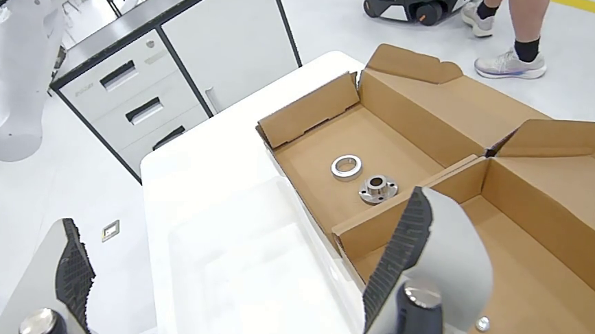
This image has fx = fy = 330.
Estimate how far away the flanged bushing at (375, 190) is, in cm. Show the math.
Physical size ≈ 5.5 cm
Endpoints: (361, 198), (393, 181)
Size in pixels = √((393 - 361)² + (198 - 181)²) = 36 px
Distance from the camera = focal length × physical size / size in pixels = 330 × 5.5 / 36 = 50.4 cm
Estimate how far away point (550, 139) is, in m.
0.41
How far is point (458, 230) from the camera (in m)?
0.08
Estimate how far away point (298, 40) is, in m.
2.44
